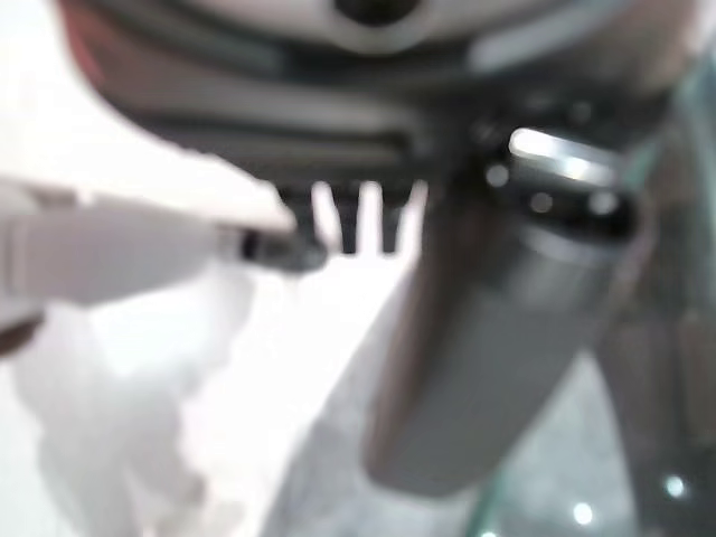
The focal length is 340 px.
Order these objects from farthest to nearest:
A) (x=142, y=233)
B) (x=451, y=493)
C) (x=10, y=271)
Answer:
(x=142, y=233) → (x=10, y=271) → (x=451, y=493)

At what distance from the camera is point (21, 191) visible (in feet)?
0.606

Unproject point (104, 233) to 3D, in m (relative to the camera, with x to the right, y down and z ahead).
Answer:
(-0.179, -0.032, 0.224)

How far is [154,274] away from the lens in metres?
0.282

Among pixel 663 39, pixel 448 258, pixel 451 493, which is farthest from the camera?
pixel 451 493

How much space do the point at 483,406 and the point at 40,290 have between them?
0.242 meters

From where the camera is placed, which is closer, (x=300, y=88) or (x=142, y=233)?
(x=300, y=88)

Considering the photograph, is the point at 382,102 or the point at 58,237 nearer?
the point at 382,102

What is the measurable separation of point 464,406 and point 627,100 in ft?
0.210

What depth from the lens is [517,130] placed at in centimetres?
5.1

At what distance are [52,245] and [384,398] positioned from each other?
0.214m

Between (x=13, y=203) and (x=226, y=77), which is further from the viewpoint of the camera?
(x=13, y=203)

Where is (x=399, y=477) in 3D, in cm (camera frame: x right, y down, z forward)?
(0.9, 6.4, 11.1)

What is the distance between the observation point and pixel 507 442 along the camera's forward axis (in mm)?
84

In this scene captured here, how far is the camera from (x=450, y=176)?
0.061 metres

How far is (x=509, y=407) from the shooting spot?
7.4 cm

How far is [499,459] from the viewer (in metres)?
0.091

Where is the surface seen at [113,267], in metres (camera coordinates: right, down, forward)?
(-0.182, -0.010, 0.236)

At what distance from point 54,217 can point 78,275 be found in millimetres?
39

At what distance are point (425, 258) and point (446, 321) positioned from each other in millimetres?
14

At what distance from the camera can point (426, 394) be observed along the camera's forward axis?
0.079 meters

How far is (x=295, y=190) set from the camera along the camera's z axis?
11.0 cm

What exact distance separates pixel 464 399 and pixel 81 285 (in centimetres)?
24.9
